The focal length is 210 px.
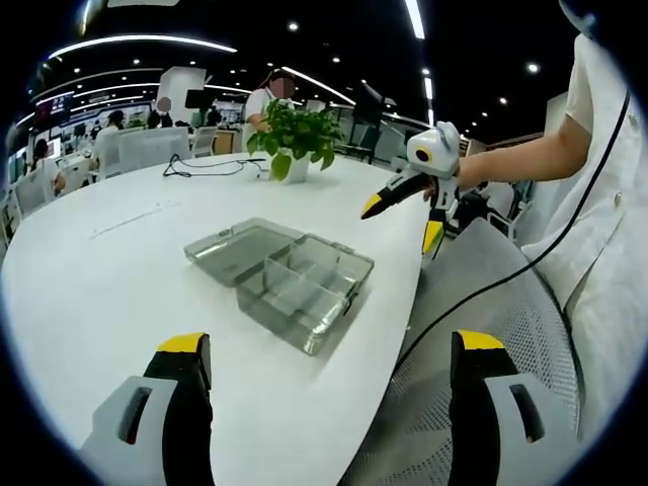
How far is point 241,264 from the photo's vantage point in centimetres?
26.3

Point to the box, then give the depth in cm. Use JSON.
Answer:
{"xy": [305, 289], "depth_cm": 23.0}

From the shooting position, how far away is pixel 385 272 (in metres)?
0.36

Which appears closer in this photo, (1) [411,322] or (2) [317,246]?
(1) [411,322]

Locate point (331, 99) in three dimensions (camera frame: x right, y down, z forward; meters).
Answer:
(0.069, -3.895, 4.910)

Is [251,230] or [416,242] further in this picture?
[416,242]

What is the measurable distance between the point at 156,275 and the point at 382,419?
1.095 ft

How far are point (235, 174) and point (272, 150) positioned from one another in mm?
197

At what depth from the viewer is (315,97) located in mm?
4906

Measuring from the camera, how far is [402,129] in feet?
15.94

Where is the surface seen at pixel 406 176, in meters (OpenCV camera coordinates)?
(0.128, -0.108, 0.325)

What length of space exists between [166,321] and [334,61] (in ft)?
17.11

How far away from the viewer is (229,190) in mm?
570

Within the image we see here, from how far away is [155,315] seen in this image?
17.7 centimetres

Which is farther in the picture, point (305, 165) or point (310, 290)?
point (305, 165)

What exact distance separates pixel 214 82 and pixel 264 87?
14.936ft

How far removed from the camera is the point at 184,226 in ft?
1.16

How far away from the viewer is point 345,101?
192.74 inches
